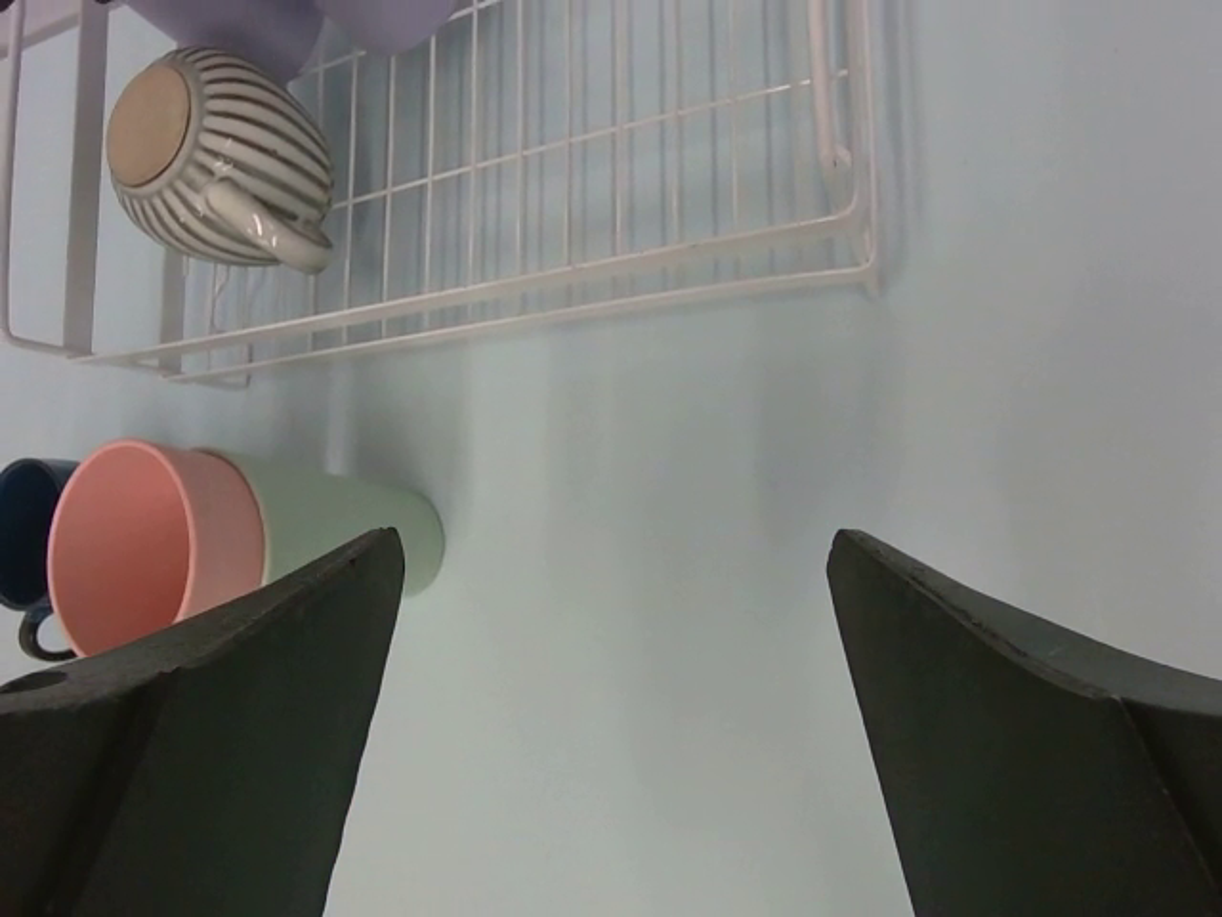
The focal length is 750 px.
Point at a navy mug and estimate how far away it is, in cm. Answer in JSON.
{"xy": [29, 518], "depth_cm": 46.1}
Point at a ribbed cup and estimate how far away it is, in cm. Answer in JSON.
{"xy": [212, 132], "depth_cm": 33.7}
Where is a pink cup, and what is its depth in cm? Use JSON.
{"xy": [144, 545], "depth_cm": 31.5}
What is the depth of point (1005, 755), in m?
0.083
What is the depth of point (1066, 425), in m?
0.284
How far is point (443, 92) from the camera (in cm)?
42.5
